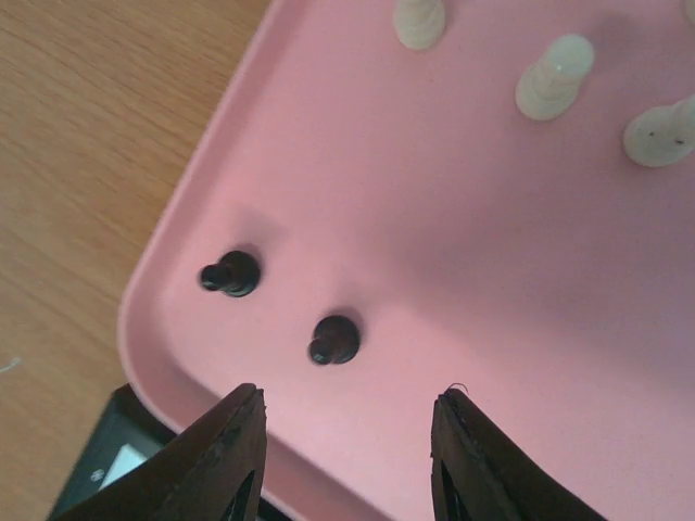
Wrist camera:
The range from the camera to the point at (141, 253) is 16 centimeters.
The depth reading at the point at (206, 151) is 13 centimeters.
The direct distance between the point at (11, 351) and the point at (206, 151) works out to 12 centimeters.
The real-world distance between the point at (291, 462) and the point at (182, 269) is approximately 8 centimeters.
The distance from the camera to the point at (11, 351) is 17 centimeters.
